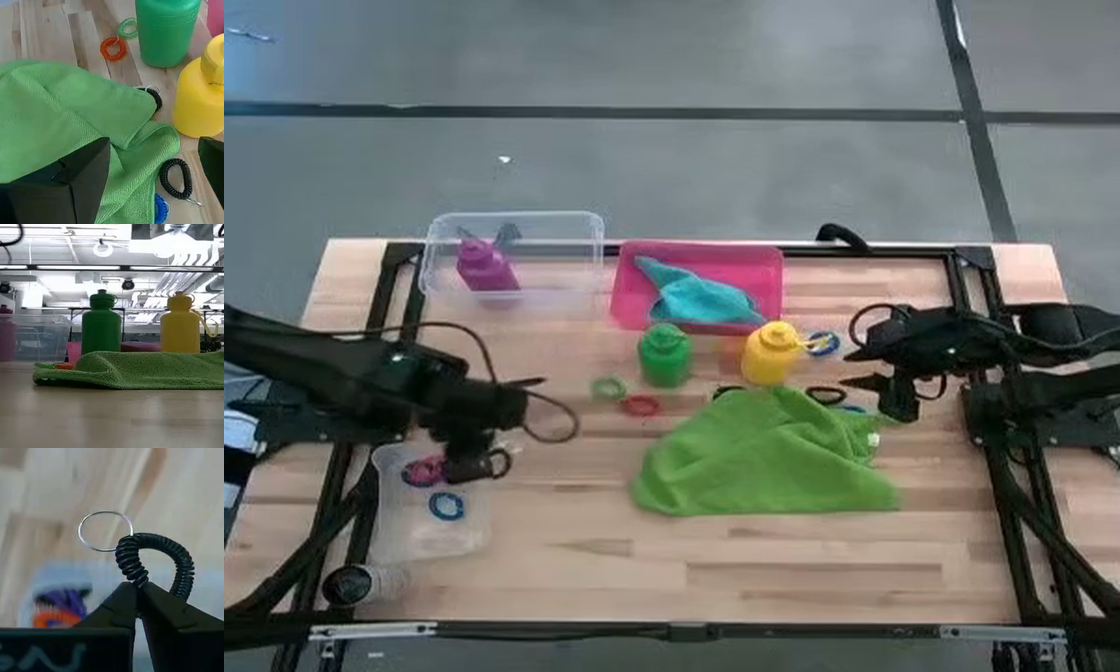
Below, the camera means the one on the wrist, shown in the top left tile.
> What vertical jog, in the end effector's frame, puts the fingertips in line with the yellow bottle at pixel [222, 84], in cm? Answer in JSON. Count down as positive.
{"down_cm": -2}
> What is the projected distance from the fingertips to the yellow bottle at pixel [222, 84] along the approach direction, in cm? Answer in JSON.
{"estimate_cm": 7}
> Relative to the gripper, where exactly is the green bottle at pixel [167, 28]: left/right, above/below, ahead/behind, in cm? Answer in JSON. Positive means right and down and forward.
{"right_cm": 4, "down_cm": -7, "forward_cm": 18}
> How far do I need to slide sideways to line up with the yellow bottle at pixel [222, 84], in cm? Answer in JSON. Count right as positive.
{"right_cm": 6}
